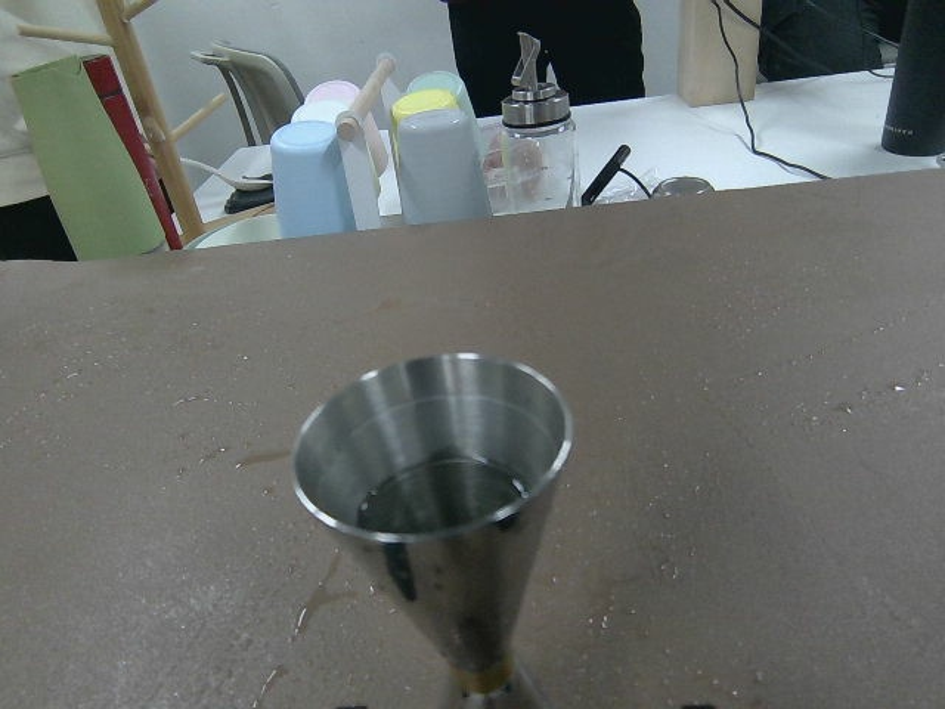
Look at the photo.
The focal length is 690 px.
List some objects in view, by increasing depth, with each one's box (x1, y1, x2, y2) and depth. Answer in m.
metal jigger: [294, 354, 571, 708]; 0.139 m
yellow plastic cup: [391, 89, 459, 131]; 0.565 m
wooden stand: [19, 0, 226, 245]; 0.641 m
black bottle: [882, 0, 945, 155]; 0.748 m
wooden stand: [678, 0, 762, 106]; 0.991 m
gray chair: [190, 41, 304, 145]; 1.270 m

